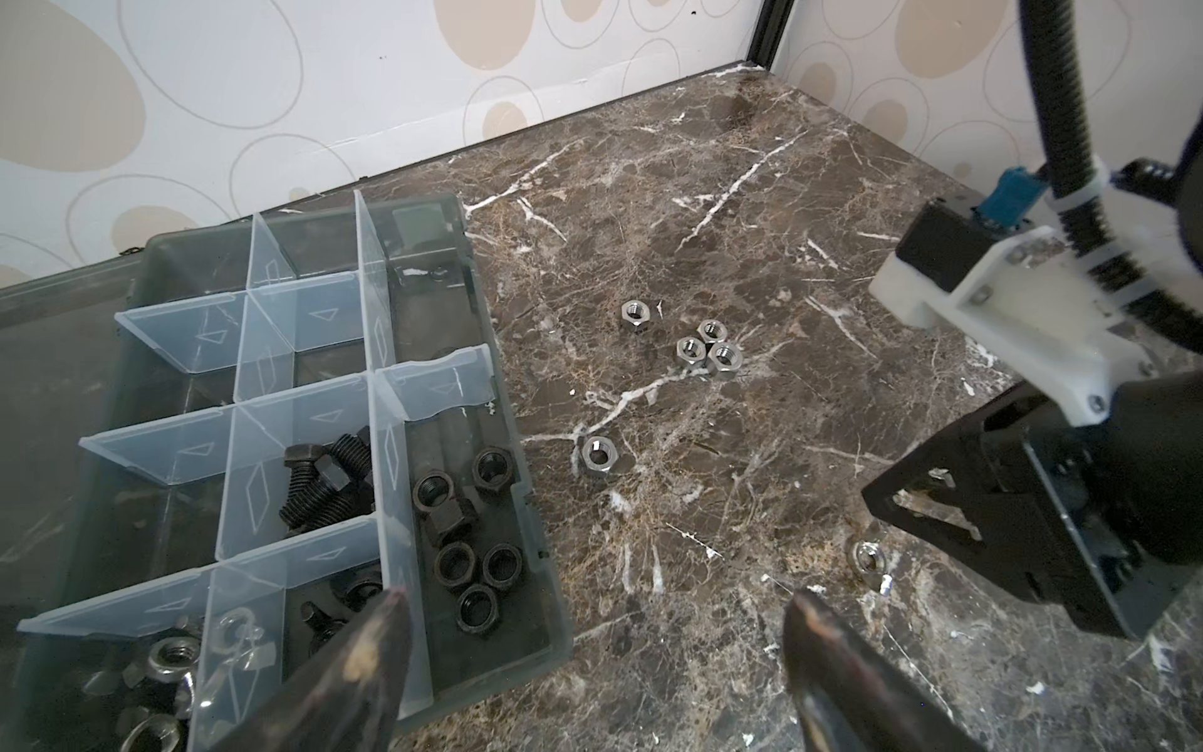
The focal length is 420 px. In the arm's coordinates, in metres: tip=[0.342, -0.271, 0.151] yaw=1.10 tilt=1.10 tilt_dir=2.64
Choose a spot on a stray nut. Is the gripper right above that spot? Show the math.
Stray nut: pixel (868, 561)
Where the gripper would land: (577, 660)
Gap right in the picture ≈ 0.168 m
Gap up in the picture ≈ 0.046 m
Picture right, in the arm's axes = (cos(yaw), sin(yaw)) = (cos(1.10), sin(1.10)) = (0.454, 0.891)
Picture up, in the arm's axes = (-sin(yaw), cos(yaw)) = (-0.891, 0.454)
Move = gap right * picture right + gap up * picture up = 0.168 * (0.454, 0.891) + 0.046 * (-0.891, 0.454) = (0.035, 0.171) m
New position = tip + move = (0.342, -0.271) + (0.035, 0.171) = (0.377, -0.100) m
Distance to move = sqrt(0.035^2 + 0.171^2) = 0.175 m
Lined up (within 0.02 m)? 0.175 >= 0.02, so no
